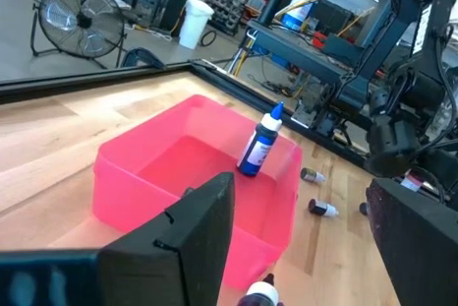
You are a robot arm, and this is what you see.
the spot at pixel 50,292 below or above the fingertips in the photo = below
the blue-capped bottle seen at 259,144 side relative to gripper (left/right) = left
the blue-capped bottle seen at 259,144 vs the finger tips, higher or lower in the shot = higher
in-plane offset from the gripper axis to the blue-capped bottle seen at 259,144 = left: 0.03 meters, down: 0.11 meters
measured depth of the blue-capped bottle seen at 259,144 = 0.43 meters
